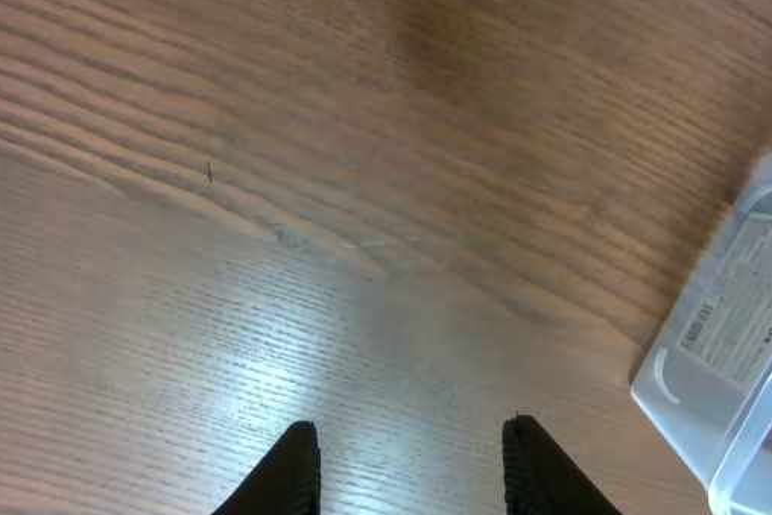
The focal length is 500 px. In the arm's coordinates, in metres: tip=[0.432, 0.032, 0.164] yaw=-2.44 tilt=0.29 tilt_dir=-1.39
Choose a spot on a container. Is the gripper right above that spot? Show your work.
Container: pixel (734, 415)
Where the gripper would land: (387, 264)
Error right in the image ≈ 0.143 m
Error up in the image ≈ -0.050 m
Image right, in the arm's axes = (cos(yaw), sin(yaw)) = (cos(-2.44), sin(-2.44)) = (-0.764, -0.645)
Image up, in the arm's axes = (-sin(yaw), cos(yaw)) = (0.645, -0.764)
Move = error right * image right + error up * image up = 0.143 * (-0.764, -0.645) + (-0.050) * (0.645, -0.764) = (-0.142, -0.054) m
Goal = tip + move = (0.432, 0.032) + (-0.142, -0.054) = (0.290, -0.022) m
Length of the move = sqrt((-0.142)^2 + (-0.054)^2) = 0.152 m
Lined up (within 0.02 m)? 0.152 >= 0.02, so no
